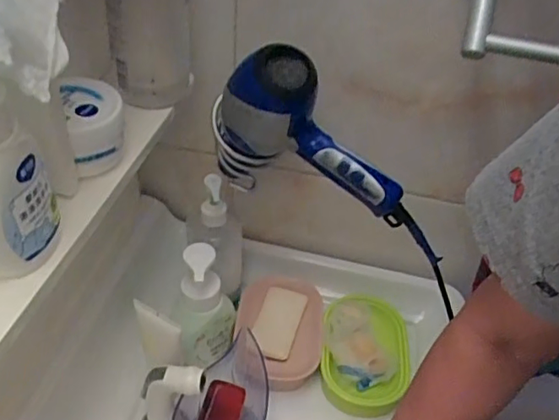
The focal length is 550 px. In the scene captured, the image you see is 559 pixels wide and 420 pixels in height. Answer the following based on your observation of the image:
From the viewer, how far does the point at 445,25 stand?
54.2 cm

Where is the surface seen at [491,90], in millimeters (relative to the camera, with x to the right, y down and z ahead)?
(230, -130, 596)

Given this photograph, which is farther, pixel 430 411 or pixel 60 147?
pixel 430 411

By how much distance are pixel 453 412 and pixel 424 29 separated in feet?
1.18

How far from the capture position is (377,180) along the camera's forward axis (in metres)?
0.53

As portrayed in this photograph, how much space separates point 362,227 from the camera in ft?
2.47

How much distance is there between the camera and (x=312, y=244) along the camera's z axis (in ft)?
2.56

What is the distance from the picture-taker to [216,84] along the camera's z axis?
0.87 metres

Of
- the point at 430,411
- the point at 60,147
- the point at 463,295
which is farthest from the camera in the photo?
the point at 463,295

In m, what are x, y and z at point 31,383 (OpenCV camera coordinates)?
(-0.258, 0.180, 0.579)

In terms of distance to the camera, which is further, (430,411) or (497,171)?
(430,411)

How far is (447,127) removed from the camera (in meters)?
0.63

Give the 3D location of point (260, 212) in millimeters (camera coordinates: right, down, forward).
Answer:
(-26, 4, 766)

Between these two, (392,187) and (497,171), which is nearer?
(497,171)

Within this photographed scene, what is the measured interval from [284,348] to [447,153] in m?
0.31

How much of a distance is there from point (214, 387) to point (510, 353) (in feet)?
0.96

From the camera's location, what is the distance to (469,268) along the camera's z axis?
2.315ft

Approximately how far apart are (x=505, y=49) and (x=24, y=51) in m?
0.34

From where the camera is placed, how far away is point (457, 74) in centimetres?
58.5

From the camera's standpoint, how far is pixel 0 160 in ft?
1.11

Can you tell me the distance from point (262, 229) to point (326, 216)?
95mm

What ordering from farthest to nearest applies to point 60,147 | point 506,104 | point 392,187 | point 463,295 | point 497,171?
point 463,295
point 506,104
point 392,187
point 60,147
point 497,171

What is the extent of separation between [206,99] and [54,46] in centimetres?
36.7
